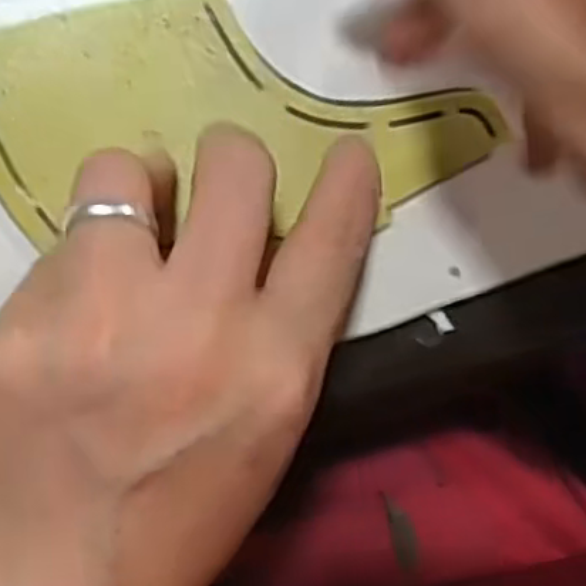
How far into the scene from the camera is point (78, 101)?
0.250 metres

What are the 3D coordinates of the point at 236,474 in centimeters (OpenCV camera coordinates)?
(-1.3, 4.1, 20.3)

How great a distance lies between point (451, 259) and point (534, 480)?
13.9 cm

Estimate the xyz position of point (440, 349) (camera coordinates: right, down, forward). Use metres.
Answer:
(0.044, 0.018, 0.280)

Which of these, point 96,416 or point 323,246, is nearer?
point 96,416

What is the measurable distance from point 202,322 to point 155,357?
0.042 feet

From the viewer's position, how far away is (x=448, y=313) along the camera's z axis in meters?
0.278

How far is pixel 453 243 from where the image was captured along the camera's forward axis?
271mm

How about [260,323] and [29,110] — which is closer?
[260,323]

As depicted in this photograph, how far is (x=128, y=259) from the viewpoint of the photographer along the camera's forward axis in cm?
19.9

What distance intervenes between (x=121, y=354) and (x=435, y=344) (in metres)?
0.120

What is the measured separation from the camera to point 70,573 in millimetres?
199

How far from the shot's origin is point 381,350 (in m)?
0.274

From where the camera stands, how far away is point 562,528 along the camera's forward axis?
1.210 feet

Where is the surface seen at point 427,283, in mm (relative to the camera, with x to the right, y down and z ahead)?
(39, -2, 272)

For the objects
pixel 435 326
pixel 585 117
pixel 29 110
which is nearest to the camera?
pixel 585 117

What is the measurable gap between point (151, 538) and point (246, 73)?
13.2 cm

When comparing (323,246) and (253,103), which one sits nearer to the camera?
(323,246)

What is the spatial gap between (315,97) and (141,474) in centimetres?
12.3

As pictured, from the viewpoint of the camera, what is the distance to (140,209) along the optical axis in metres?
0.207

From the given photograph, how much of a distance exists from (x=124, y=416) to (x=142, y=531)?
3.0 centimetres

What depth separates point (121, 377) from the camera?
189 mm

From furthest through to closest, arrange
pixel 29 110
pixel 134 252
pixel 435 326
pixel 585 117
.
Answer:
pixel 435 326 > pixel 29 110 > pixel 134 252 > pixel 585 117
